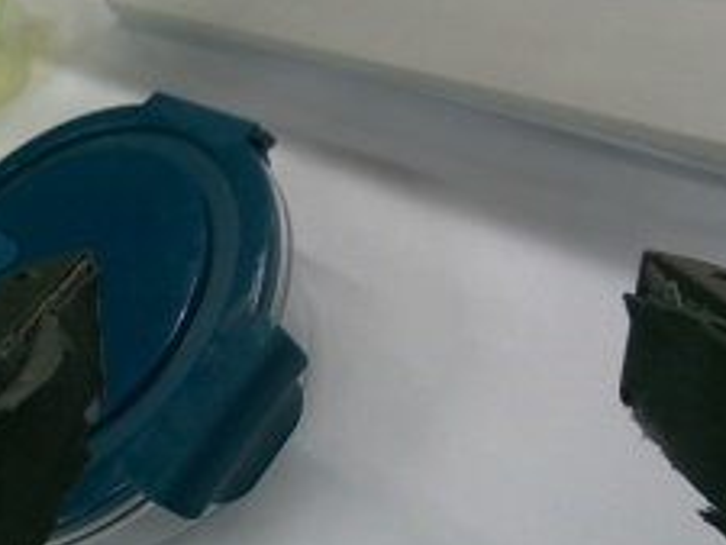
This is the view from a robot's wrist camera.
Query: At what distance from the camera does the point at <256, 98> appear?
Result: 32.7 centimetres
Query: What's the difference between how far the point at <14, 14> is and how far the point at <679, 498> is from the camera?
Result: 24.6 centimetres
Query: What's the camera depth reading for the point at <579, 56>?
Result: 25.8 centimetres
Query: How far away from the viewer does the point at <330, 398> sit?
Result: 23.3 centimetres
